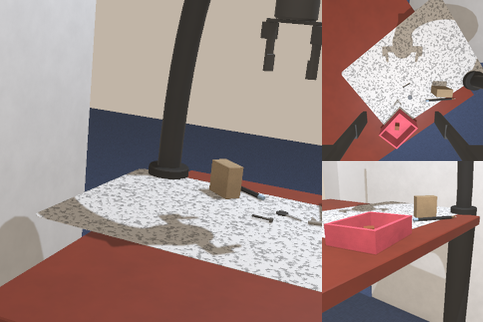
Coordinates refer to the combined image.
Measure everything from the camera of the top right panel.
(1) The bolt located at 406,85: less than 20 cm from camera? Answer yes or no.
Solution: No.
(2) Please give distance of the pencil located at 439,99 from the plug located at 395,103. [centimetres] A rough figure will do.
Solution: 21
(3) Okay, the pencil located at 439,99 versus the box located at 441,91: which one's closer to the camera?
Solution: box
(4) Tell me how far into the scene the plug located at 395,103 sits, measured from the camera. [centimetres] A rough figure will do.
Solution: 39
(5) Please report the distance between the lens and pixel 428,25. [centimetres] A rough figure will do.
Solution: 35
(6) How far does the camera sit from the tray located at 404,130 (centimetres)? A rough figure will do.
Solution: 42
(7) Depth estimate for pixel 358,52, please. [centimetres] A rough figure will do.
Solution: 36
